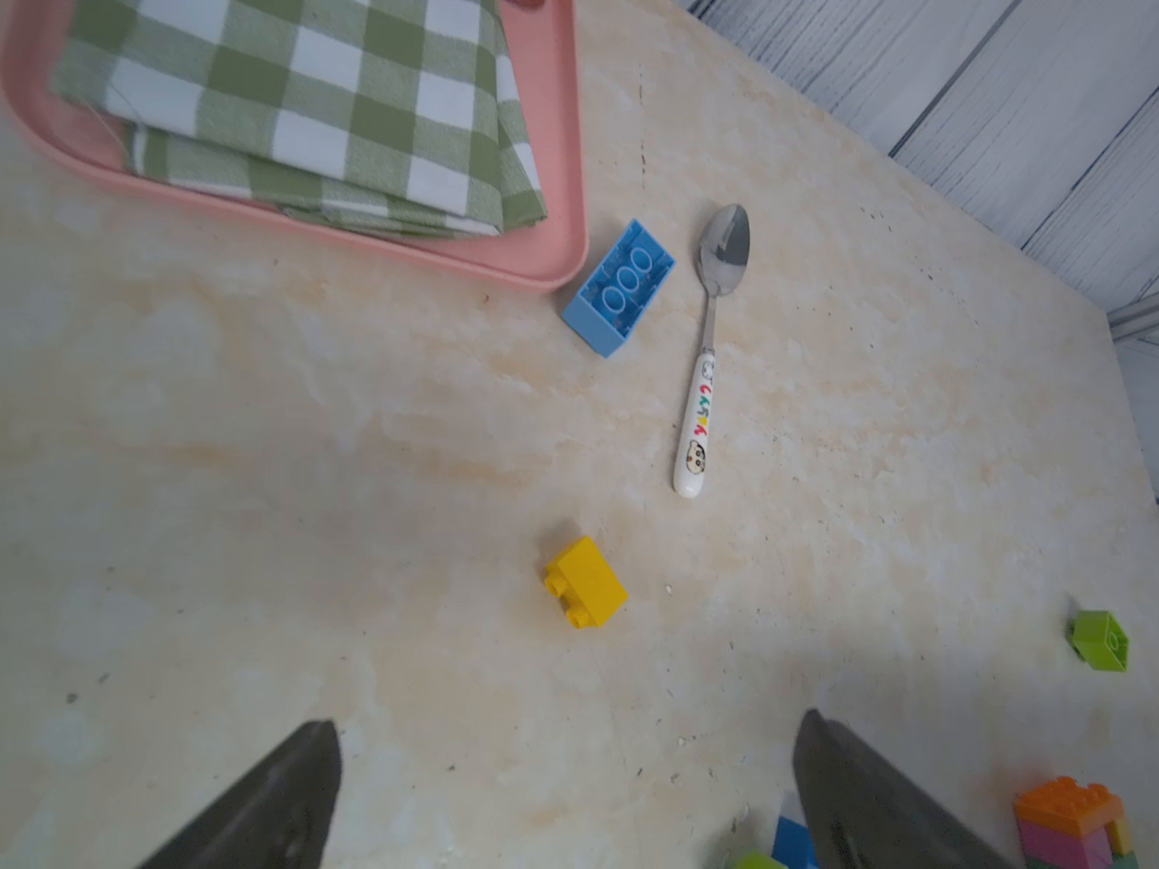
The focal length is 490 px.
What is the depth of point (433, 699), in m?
0.184
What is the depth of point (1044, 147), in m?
0.458
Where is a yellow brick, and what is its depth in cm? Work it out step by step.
Pixel: (586, 584)
Endpoints: (561, 551), (607, 620)
Apparent size = √((607 - 561)² + (620 - 551)²) = 83 px
True size ≈ 3.3 cm
Distance = focal length × true size / apparent size = 490 × 3.3 / 83 = 19.5 cm
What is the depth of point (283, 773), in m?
0.078
